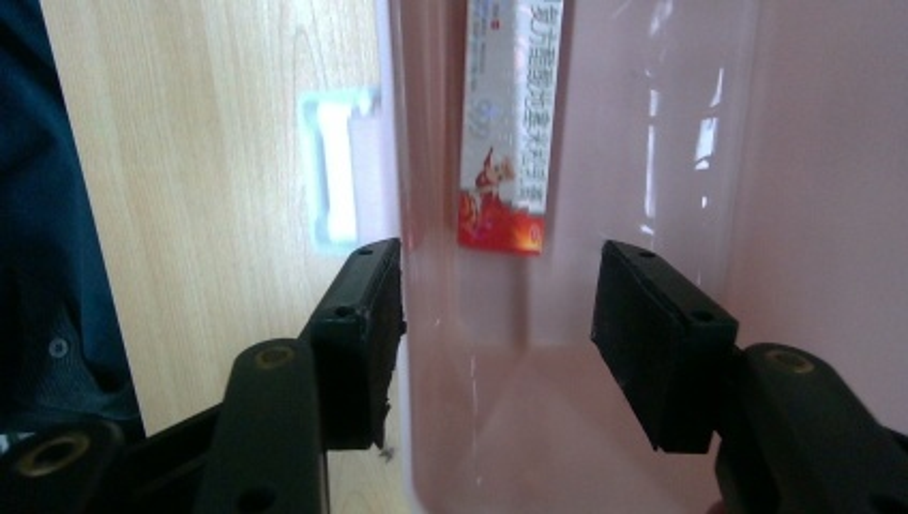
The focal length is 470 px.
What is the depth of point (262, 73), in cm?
22.5
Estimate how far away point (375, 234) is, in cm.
24.5
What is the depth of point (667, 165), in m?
0.227
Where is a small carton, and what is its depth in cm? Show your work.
Position in the image: (504, 129)
Endpoints: (463, 123), (551, 128)
Span in pixels = sqrt((551 - 463)**2 + (128 - 123)**2) = 88 px
Physical span ~ 3.9 cm
Distance = focal length * physical span / span in pixels = 470 * 3.9 / 88 = 20.8 cm
